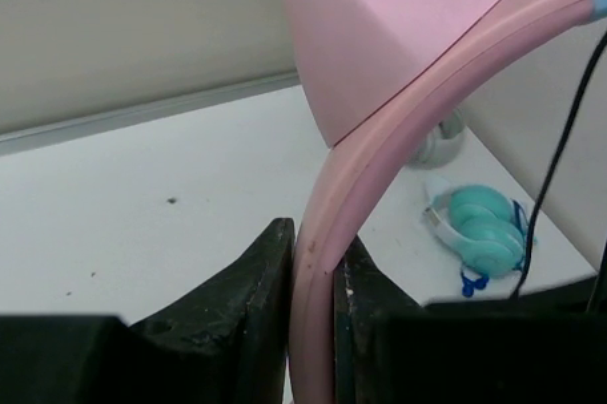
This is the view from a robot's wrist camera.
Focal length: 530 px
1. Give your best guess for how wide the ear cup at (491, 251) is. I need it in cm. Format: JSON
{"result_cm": 8.8}
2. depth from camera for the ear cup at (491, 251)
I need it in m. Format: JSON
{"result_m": 0.694}
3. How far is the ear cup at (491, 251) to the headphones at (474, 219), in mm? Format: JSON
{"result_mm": 51}
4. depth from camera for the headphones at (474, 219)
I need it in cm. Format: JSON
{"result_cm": 72.1}
